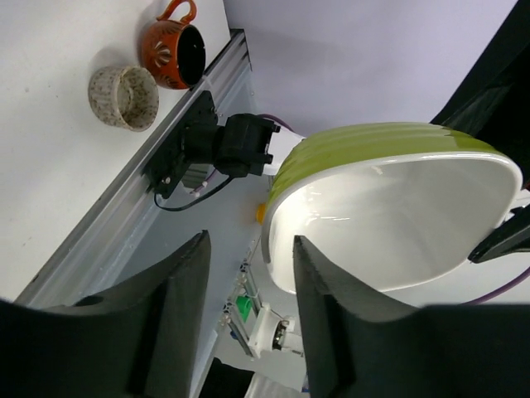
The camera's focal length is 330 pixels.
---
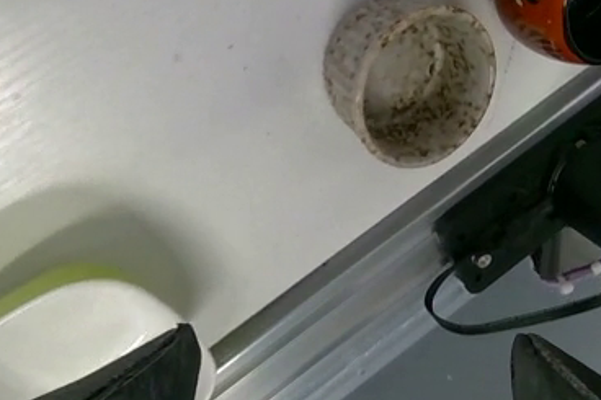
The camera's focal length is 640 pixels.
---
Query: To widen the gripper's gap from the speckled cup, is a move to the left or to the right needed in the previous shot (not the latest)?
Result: Right.
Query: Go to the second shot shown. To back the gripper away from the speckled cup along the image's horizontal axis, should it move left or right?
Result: Left.
